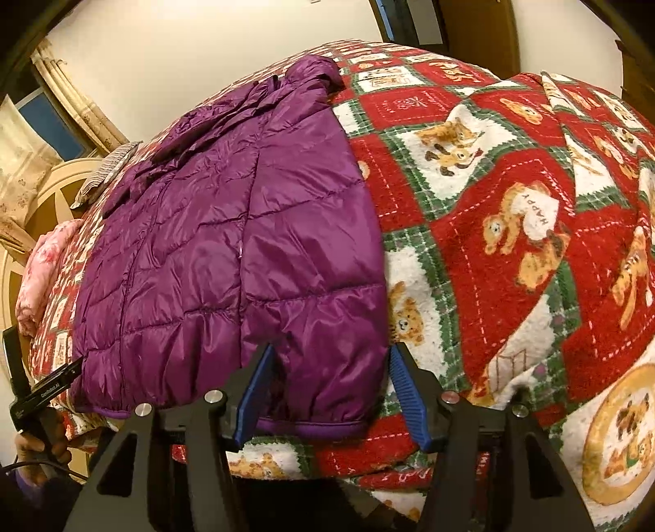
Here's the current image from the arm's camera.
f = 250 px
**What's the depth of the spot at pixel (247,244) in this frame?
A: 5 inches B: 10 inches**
A

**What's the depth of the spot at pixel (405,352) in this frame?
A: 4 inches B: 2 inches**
A

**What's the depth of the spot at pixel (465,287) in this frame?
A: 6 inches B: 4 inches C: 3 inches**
B

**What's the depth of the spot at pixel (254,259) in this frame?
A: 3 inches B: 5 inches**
B

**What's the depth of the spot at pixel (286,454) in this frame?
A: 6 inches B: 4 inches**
B

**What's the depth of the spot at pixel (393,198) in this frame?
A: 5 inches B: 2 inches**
A

